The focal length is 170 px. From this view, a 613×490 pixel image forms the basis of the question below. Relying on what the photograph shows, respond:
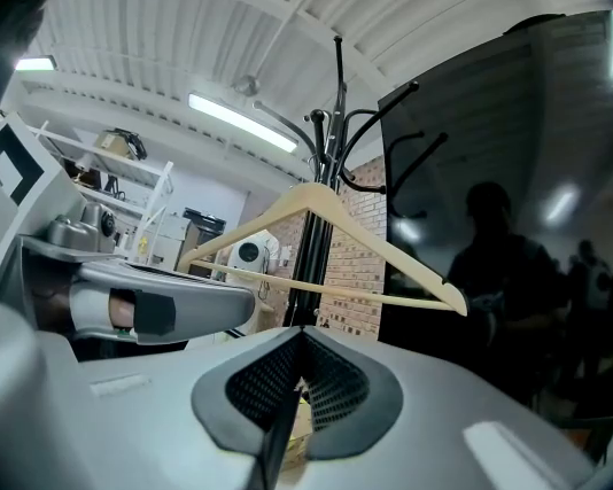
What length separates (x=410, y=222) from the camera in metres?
0.269

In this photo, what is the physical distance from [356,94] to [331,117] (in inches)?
51.63

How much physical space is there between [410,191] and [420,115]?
0.609 ft

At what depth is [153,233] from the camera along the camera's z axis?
156.6cm

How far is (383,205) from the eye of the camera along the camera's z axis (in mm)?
1252

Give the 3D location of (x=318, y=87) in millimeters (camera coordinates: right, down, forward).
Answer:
(110, -1395, 1212)

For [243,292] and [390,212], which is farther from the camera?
[390,212]

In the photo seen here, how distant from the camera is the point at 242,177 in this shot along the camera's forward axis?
7.250 feet

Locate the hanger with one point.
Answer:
[377, 247]

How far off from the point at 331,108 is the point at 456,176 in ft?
5.553

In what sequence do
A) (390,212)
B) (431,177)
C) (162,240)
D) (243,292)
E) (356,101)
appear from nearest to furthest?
(243,292) → (431,177) → (390,212) → (356,101) → (162,240)

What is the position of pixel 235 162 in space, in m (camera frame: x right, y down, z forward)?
(-0.950, -1.114, 2.098)

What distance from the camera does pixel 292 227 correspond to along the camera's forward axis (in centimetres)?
236.5

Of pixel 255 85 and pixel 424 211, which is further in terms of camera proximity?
pixel 255 85

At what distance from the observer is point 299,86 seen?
4.030 feet

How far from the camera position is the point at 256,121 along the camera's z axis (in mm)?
1241

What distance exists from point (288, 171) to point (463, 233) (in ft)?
8.041

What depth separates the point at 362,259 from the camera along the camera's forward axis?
1284 mm
